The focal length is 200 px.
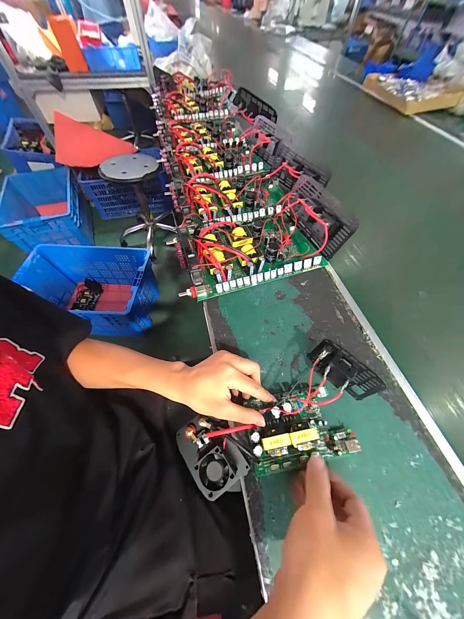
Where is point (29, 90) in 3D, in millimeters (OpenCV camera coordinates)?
(-1081, -1167, 1066)

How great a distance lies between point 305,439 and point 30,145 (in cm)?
222.7

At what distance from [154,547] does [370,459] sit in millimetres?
375

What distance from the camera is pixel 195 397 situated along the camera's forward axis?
268mm

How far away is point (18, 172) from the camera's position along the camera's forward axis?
52.41 inches

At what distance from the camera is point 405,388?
1.027ft

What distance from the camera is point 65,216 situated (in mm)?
1167

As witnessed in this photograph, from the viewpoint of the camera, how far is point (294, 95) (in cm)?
111.7

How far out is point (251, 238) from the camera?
431 millimetres

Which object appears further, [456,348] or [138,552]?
[456,348]

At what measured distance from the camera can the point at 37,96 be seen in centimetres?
108.5

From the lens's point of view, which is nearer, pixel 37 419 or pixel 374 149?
pixel 37 419

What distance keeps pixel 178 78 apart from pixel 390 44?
6.573 ft

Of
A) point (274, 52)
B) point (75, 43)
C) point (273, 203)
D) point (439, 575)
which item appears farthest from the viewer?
point (274, 52)

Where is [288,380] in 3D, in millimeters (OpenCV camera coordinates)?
(88, 111, 316)

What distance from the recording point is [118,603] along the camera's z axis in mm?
306

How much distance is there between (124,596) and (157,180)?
1878mm

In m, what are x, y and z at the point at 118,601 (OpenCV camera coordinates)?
(-0.174, 0.448, 0.306)

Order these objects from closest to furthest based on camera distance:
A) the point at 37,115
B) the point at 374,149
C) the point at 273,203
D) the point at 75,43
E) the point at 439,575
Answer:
the point at 439,575, the point at 273,203, the point at 374,149, the point at 75,43, the point at 37,115

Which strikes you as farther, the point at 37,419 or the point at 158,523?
the point at 158,523

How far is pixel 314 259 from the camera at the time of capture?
1.348 ft

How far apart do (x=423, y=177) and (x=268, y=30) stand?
1.628 metres

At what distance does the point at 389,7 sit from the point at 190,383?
2.828m
